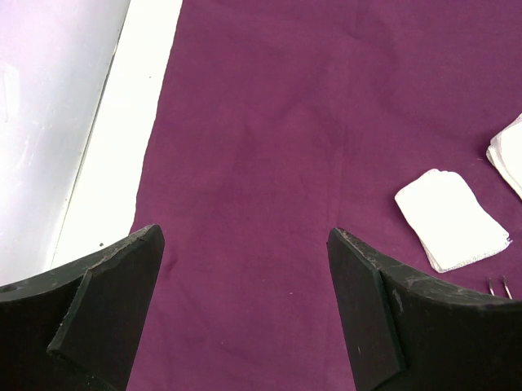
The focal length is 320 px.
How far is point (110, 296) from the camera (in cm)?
9.9
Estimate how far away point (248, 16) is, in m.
0.332
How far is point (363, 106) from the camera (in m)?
0.282
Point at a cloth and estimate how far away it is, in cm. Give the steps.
Position in the image: (303, 109)
Edge pixels: (138, 195), (516, 195)
Span in pixels = 516 - 138 = 378 px
Actual span ~ 32.1 cm
Distance = focal length * actual span / span in pixels = 320 * 32.1 / 378 = 27.2 cm
